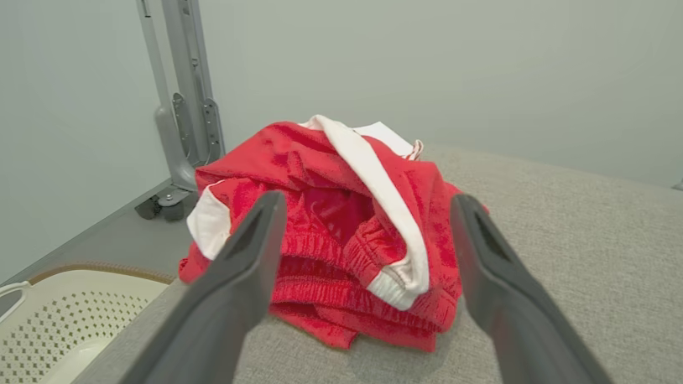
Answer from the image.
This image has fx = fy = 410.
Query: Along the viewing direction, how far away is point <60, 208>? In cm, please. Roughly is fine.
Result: 72 cm
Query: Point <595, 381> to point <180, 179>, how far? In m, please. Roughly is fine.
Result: 0.95 m
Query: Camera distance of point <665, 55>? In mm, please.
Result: 580 mm
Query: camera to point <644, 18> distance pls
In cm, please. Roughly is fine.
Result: 57 cm
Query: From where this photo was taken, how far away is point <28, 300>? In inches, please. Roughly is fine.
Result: 23 in
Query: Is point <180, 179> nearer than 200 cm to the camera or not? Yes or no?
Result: yes
